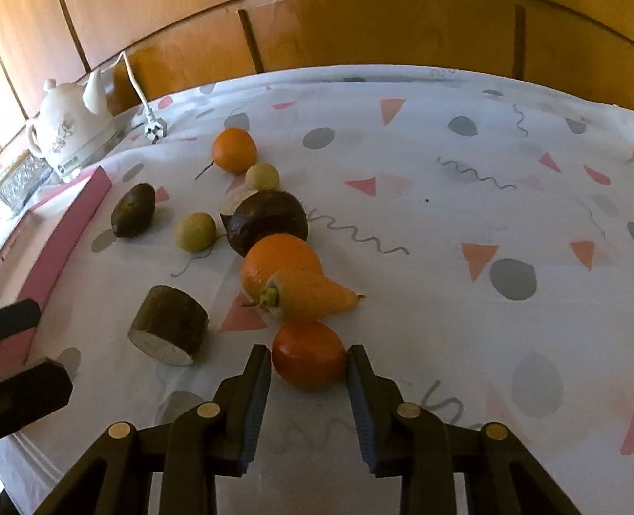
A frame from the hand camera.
Prompt: Could you tell me how far apart pixel x=384, y=240 and pixel x=502, y=203 really are?
[a] 3.8 in
[b] 1.0 in
[c] 1.9 in
Response: [a] 3.8 in

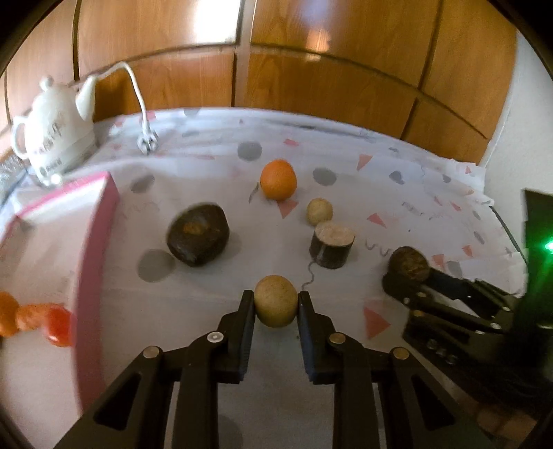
Prompt: Could you tell me how far apart pixel x=314, y=187 and pixel x=192, y=170 really are?
[a] 2.7 in
[b] 1.3 in
[c] 5.6 in
Response: [c] 5.6 in

